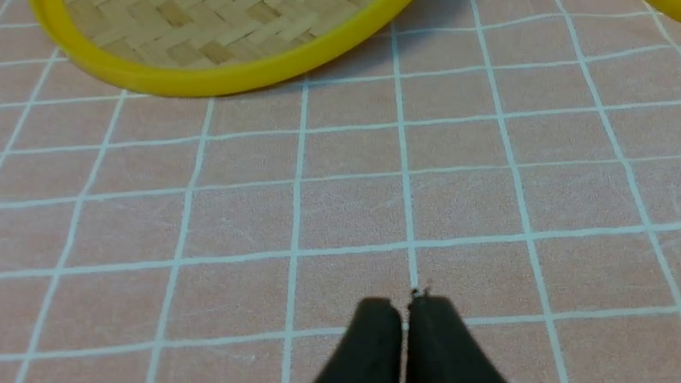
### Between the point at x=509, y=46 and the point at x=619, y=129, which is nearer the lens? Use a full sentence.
In the comparison between the point at x=619, y=129 and the point at x=509, y=46, the closer to the camera is the point at x=619, y=129.

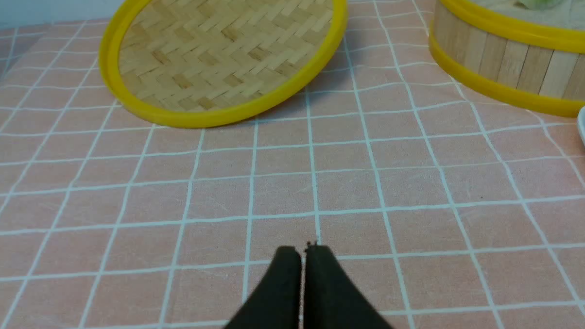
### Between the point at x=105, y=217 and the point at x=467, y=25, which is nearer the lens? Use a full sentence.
In the comparison between the point at x=467, y=25 and the point at x=105, y=217, the closer to the camera is the point at x=105, y=217.

